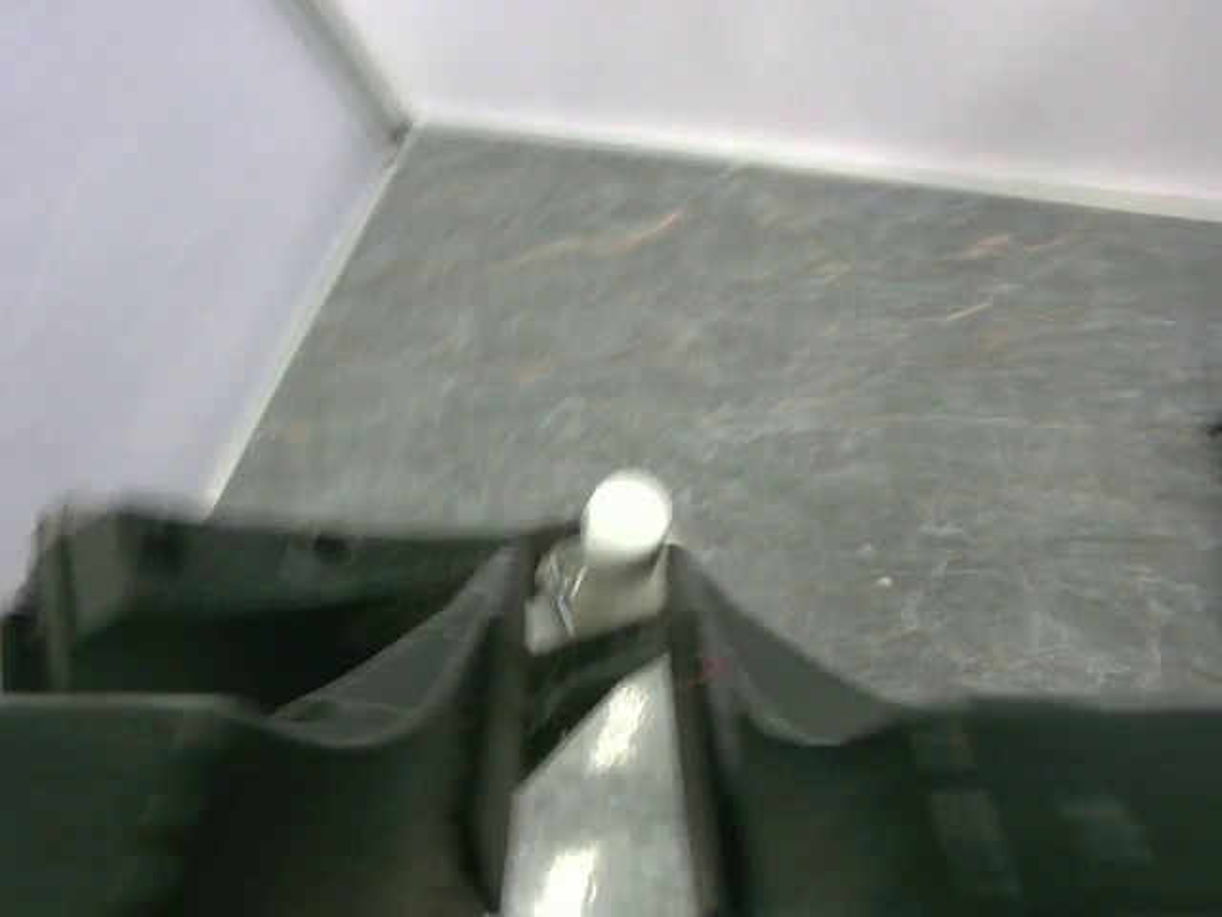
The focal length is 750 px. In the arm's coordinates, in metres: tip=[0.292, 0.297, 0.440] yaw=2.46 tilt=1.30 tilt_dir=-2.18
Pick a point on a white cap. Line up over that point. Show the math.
White cap: pixel (625, 520)
Going straight down, the gripper lands at: (608, 574)
Gap right in the image ≈ 0.008 m
Gap up in the image ≈ 0.004 m
Image right, in the arm's axes = (cos(yaw), sin(yaw)) = (cos(2.46), sin(2.46)) = (-0.777, 0.630)
Image up, in the arm's axes = (-sin(yaw), cos(yaw)) = (-0.630, -0.777)
Move = gap right × image right + gap up × image up = 0.008 × (-0.777, 0.630) + 0.004 × (-0.630, -0.777) = (-0.009, 0.002) m
New position = tip + move = (0.292, 0.297) + (-0.009, 0.002) = (0.283, 0.299) m
Length of the move = √((-0.009)² + 0.002²) = 0.009 m
Lined up already (within 0.02 m)? 0.009 < 0.02, so yes
